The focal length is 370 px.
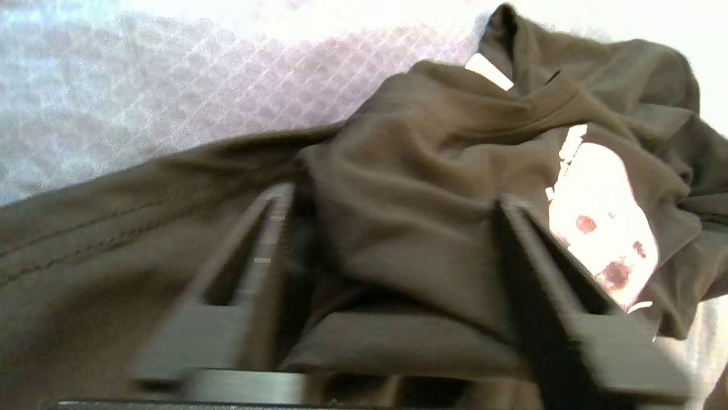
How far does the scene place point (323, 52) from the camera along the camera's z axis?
154 millimetres

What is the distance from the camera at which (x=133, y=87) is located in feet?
0.389

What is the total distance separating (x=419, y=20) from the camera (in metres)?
0.179

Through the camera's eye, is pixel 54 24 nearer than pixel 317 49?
Yes

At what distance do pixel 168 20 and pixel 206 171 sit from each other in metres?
0.058

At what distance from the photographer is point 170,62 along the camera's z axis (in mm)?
124

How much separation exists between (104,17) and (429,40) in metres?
0.133

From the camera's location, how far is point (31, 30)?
0.107m

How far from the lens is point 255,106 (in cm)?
13.9

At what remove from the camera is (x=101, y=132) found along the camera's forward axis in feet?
0.371

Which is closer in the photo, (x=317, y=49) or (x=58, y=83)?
(x=58, y=83)

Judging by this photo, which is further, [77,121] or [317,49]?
[317,49]

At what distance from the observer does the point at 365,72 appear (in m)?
0.162

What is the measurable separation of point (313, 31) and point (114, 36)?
71 millimetres

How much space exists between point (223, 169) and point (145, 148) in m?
0.030

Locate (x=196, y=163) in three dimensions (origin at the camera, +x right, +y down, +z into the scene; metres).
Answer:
(-0.050, -0.014, 0.111)

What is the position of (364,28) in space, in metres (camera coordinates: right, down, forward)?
(0.000, -0.080, 0.162)

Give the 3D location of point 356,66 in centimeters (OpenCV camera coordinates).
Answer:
(-0.3, -6.2, 16.1)

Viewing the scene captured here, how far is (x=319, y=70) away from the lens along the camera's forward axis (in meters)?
0.153

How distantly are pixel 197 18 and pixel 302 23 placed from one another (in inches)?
1.59
